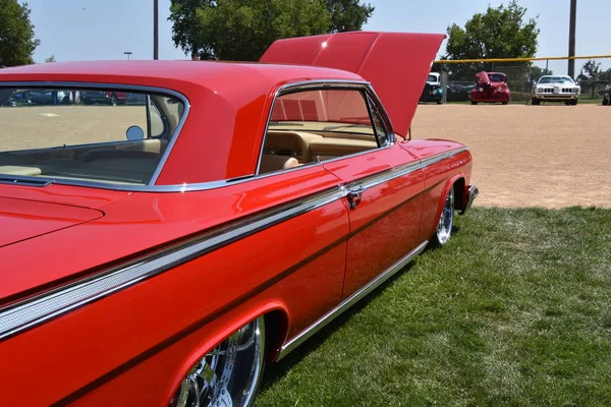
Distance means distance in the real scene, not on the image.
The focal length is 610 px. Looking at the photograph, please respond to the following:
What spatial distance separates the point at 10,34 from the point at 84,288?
39.5 metres

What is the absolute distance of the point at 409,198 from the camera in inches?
135

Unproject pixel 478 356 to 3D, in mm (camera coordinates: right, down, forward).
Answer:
(825, 732, 2934)

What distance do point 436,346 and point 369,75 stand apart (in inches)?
96.7

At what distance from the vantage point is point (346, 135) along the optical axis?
13.4ft

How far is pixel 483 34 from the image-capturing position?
1671 inches

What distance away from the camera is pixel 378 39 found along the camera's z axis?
500 centimetres

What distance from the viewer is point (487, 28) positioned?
42406mm

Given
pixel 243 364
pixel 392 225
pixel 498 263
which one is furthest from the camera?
pixel 498 263

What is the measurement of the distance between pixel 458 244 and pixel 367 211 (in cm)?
211

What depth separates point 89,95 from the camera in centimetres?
245

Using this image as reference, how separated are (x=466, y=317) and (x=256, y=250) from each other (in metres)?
1.78

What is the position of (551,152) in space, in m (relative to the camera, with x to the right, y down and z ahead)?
(4.18, -0.87, 10.42)

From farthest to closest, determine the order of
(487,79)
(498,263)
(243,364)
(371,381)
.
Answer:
1. (487,79)
2. (498,263)
3. (371,381)
4. (243,364)

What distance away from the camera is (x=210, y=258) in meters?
1.79

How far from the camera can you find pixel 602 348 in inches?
119

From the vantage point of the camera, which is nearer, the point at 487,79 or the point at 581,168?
the point at 581,168

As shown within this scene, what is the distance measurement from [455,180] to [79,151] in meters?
2.79

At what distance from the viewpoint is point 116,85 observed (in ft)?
7.61

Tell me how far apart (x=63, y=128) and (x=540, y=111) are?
21.0 meters

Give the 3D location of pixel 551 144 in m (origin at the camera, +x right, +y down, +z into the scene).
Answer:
(4.59, -1.09, 11.47)

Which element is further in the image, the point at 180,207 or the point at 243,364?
the point at 243,364

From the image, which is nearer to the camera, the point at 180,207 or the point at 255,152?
the point at 180,207
